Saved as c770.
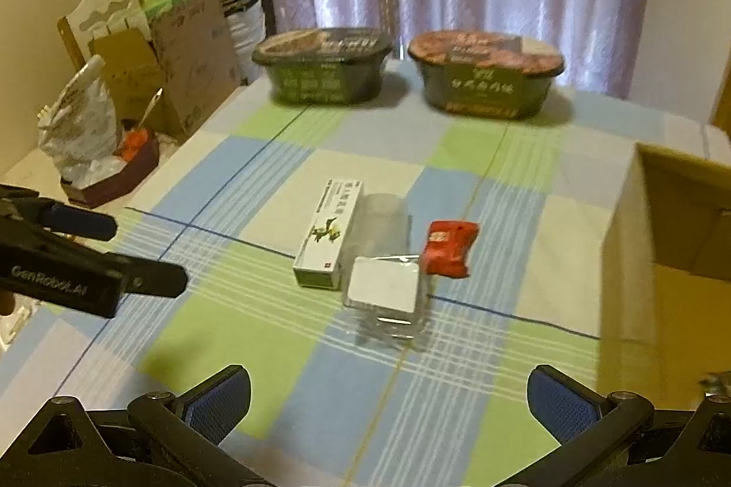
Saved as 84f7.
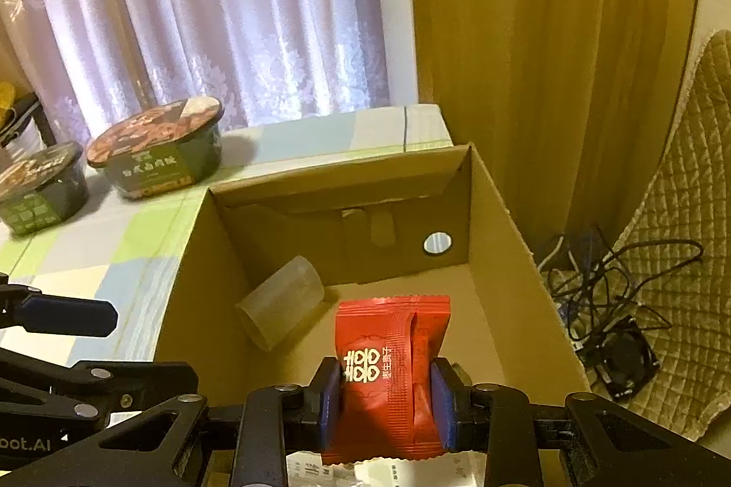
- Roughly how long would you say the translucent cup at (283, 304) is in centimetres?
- The estimate for the length of the translucent cup at (283, 304) is 8 cm.
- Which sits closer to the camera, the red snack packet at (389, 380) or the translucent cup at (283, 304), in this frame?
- Comparing how far the red snack packet at (389, 380) and the translucent cup at (283, 304) are from the camera, the nearer is the red snack packet.
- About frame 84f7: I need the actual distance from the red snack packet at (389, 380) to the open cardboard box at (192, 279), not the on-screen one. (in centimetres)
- Taking depth into account, the red snack packet at (389, 380) and the open cardboard box at (192, 279) are 19 cm apart.
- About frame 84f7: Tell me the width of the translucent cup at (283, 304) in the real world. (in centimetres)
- Measured across, the translucent cup at (283, 304) comes to 5 cm.
